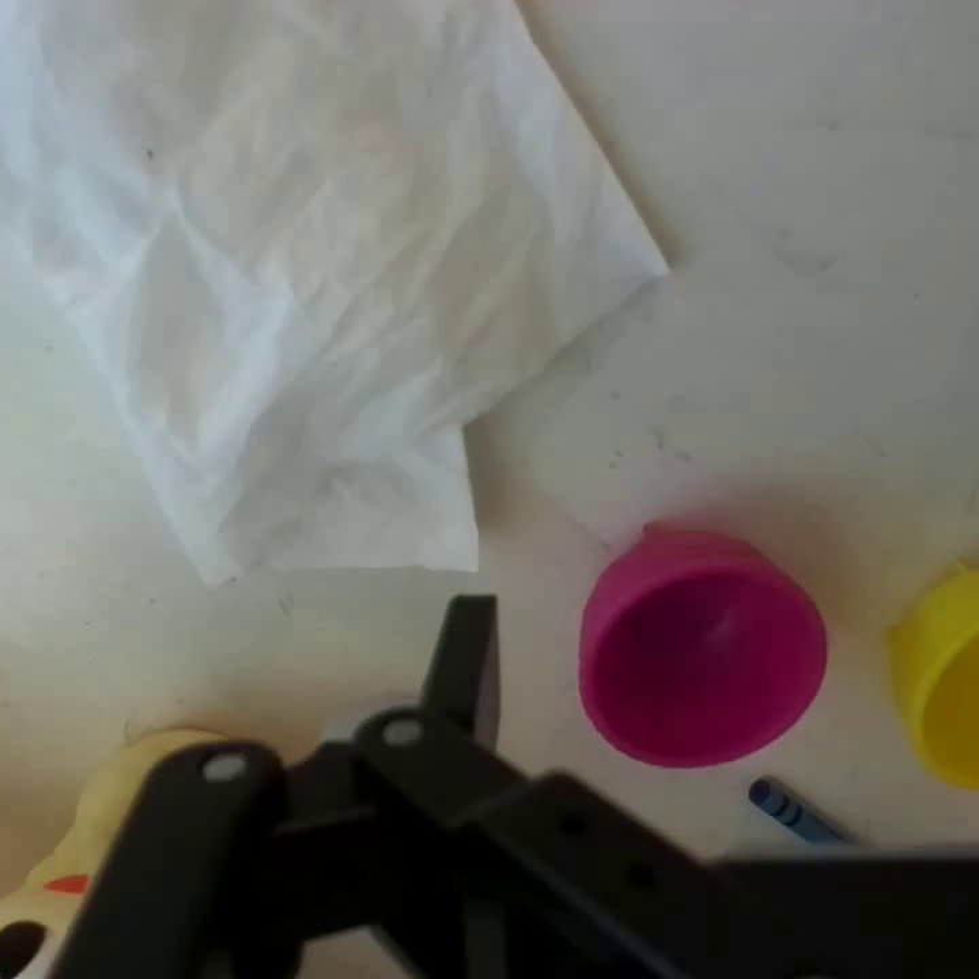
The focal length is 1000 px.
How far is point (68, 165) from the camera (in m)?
0.173
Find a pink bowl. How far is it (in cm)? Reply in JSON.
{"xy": [700, 671], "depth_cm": 25.8}
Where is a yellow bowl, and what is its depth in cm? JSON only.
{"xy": [960, 637], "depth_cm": 24.4}
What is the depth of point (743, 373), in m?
0.235
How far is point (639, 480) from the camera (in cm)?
24.4
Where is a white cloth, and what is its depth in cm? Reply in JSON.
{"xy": [295, 181], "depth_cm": 18.6}
